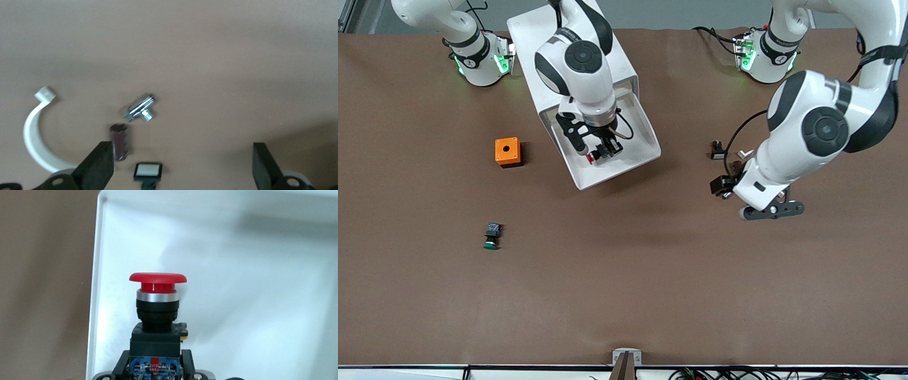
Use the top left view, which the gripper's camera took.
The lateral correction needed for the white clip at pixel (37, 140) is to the left.
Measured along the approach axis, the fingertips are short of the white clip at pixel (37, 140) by 25 cm.
